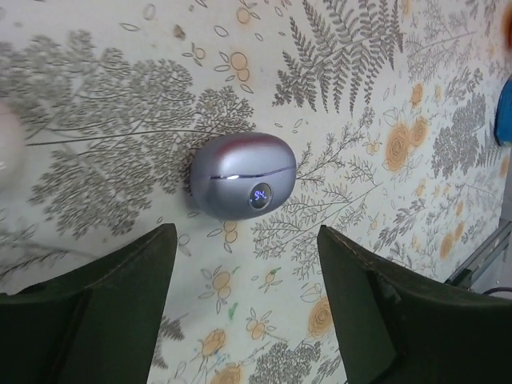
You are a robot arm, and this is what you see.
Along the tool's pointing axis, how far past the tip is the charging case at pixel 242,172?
1.1 inches more.

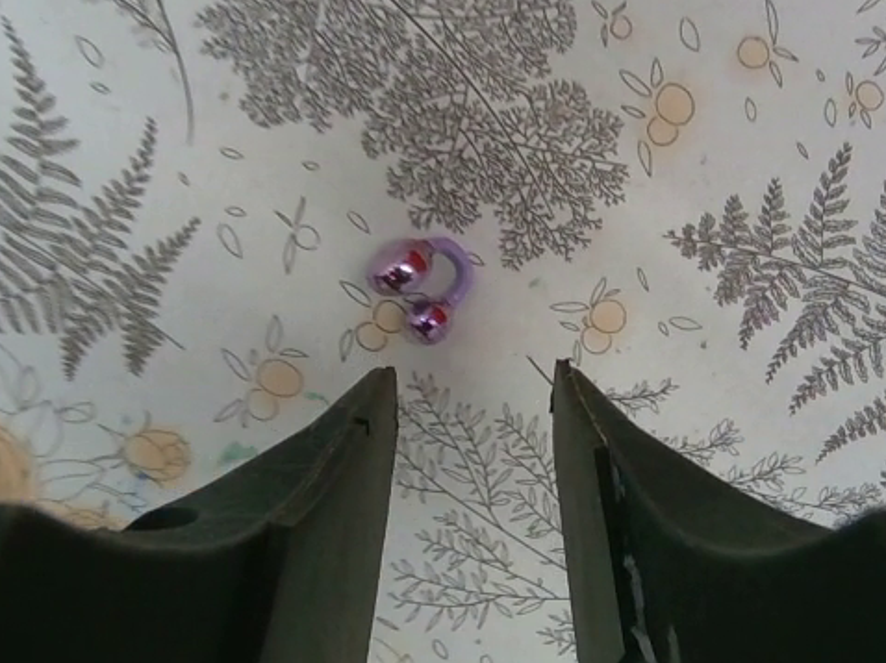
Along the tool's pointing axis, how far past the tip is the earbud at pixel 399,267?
2.0 inches more.

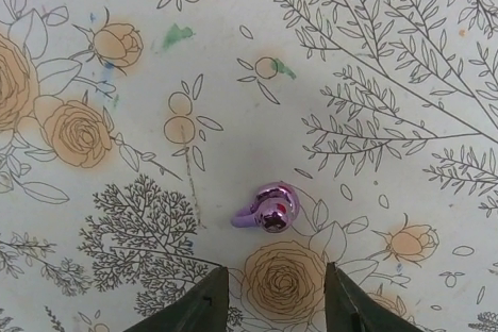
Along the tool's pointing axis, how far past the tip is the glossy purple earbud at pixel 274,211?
0.7 inches more.

